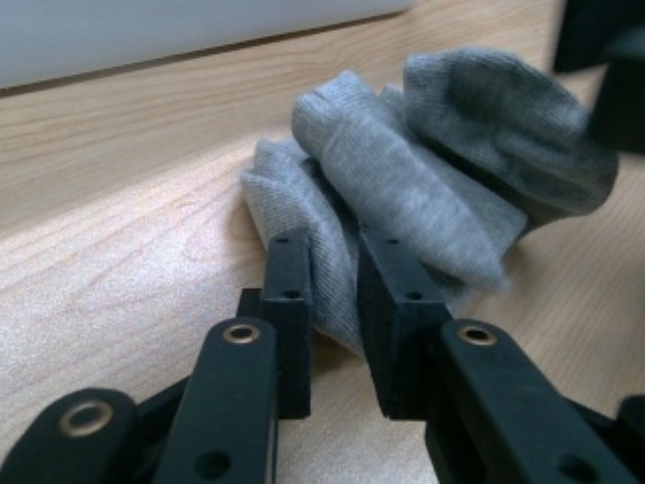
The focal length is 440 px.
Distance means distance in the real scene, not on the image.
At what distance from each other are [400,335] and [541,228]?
13.8 centimetres

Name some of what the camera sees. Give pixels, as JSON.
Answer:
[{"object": "sock", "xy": [426, 172]}]

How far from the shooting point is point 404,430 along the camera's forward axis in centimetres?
11.2

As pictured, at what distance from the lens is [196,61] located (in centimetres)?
16.2

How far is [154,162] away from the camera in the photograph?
0.422ft

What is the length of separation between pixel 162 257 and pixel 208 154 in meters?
0.042

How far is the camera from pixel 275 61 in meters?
0.181

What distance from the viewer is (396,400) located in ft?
0.243

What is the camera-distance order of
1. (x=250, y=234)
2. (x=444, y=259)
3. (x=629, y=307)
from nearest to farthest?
(x=444, y=259)
(x=250, y=234)
(x=629, y=307)

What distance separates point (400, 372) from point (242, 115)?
0.113 m

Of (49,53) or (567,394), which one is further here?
(567,394)

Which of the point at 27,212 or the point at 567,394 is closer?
the point at 27,212

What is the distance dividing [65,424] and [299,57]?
0.173m

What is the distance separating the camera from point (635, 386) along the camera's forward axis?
0.155 meters

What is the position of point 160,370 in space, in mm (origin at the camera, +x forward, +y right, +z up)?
(97, -37, -29)

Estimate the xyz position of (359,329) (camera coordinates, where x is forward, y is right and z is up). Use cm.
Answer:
(9.4, 0.8, -1.9)

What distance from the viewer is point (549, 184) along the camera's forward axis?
11.1cm

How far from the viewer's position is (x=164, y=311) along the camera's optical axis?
104 mm
